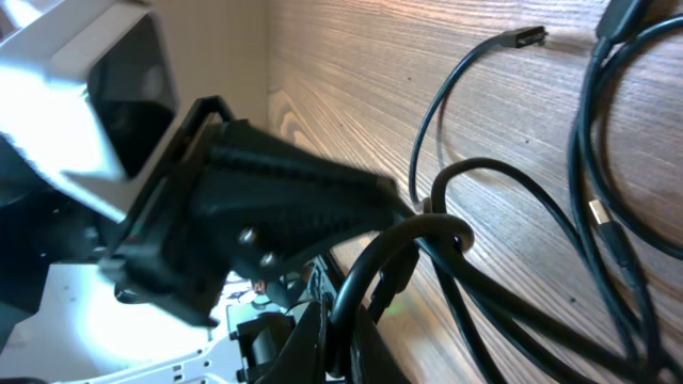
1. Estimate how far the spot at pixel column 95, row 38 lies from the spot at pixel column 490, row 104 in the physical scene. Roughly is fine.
22 centimetres.
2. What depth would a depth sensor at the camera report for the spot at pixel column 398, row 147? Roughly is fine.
34 centimetres.
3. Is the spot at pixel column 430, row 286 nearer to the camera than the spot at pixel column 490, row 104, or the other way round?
The spot at pixel column 490, row 104.
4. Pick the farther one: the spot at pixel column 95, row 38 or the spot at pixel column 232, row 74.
The spot at pixel column 232, row 74.
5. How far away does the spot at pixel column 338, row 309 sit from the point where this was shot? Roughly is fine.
9 centimetres.
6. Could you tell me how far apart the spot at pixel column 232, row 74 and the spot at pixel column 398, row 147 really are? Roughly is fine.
53 centimetres.
